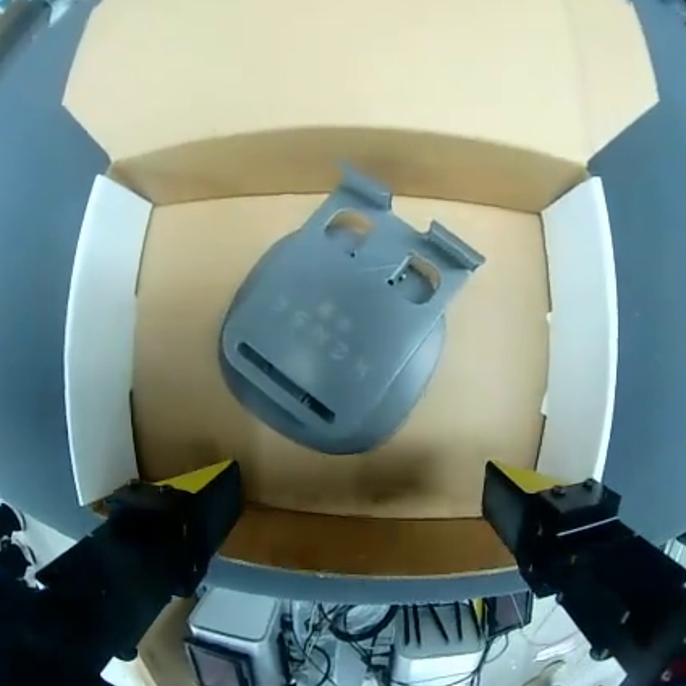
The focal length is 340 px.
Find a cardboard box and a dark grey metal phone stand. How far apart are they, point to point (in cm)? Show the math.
Cardboard box: at (466, 78), depth ≈ 8.7 cm
Dark grey metal phone stand: at (334, 329), depth ≈ 12.1 cm
Offset in the image plane ≈ 9.9 cm
Depth offset = 12.1 - 8.7 = 3.4 cm
Straight-line distance = √(offset in the image plane² + depth offset²) = √(9.9² + 3.4²) = 10.5 cm
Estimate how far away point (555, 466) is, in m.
0.12
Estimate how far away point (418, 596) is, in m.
0.14
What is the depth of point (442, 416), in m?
0.14
